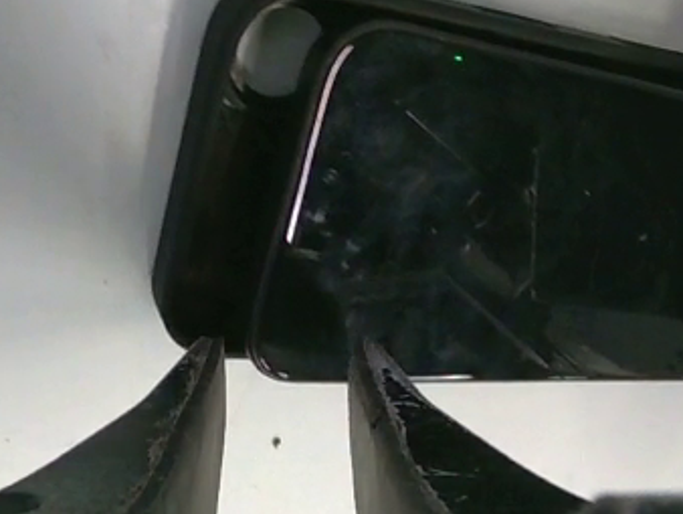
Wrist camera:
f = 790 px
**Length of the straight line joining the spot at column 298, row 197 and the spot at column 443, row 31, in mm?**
39

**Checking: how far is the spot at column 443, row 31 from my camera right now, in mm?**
142

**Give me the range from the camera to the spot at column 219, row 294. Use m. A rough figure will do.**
0.15

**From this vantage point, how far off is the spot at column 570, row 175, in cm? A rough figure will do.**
17

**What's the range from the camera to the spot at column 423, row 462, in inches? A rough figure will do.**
3

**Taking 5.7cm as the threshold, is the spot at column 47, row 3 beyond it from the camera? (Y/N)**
Y

